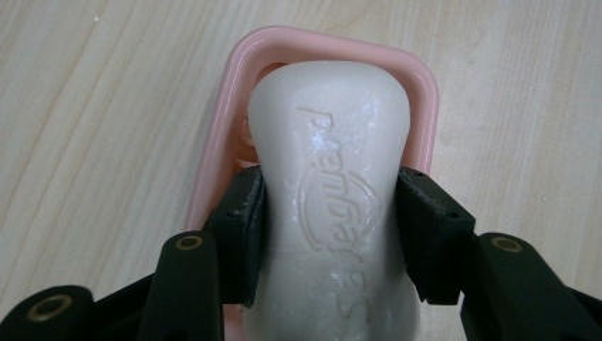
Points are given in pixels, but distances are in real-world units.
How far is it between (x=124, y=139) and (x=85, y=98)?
3.0cm

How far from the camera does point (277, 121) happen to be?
0.256 ft

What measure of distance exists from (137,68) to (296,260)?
13.7 cm

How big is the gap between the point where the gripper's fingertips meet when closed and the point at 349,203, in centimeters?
4.0

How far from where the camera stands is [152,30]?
0.157m

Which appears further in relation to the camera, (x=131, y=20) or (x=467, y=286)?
(x=131, y=20)

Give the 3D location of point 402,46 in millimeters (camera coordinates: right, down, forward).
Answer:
(52, -64, 157)

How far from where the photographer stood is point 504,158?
0.151 m

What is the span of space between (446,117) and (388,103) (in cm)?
8.9

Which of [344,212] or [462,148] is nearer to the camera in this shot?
[344,212]

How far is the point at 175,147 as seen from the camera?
150mm

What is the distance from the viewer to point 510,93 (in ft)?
0.508

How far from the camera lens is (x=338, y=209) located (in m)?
0.073

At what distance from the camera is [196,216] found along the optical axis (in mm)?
115

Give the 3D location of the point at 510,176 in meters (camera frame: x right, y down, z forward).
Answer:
(0.102, 0.003, 0.150)

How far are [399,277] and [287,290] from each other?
0.093 ft

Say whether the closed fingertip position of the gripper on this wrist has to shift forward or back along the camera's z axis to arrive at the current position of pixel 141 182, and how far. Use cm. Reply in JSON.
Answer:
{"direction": "forward", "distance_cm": 3.4}

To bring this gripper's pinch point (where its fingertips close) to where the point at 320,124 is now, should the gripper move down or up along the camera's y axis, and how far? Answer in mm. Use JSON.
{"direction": "up", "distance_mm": 19}

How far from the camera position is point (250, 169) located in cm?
9.1

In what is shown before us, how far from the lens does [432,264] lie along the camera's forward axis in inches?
2.75

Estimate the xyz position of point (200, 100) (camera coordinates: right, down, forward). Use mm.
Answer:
(-50, -35, 153)

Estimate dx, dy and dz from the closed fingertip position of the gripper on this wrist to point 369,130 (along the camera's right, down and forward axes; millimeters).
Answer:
(8, -18, -37)

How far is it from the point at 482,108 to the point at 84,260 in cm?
20.5

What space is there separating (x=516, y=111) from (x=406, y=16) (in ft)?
0.241

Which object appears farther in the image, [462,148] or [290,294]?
[462,148]
